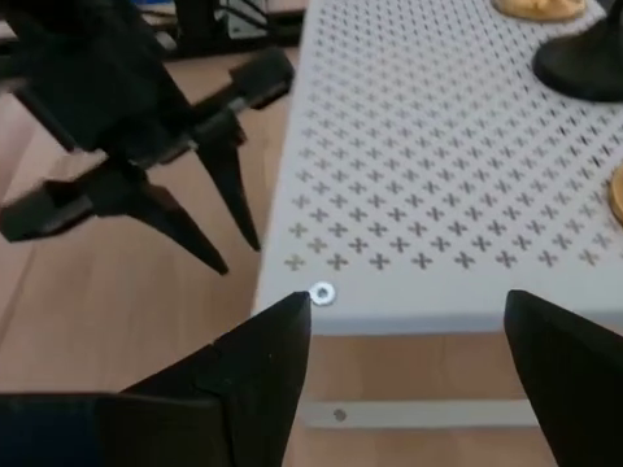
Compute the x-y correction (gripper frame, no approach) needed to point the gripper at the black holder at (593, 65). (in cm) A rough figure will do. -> The in-plane displacement from the gripper axis to the black holder at (593, 65) amounts to 11 centimeters right and 6 centimeters up.
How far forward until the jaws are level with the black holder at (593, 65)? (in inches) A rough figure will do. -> The axial distance from the jaws to the black holder at (593, 65) is 6 inches.
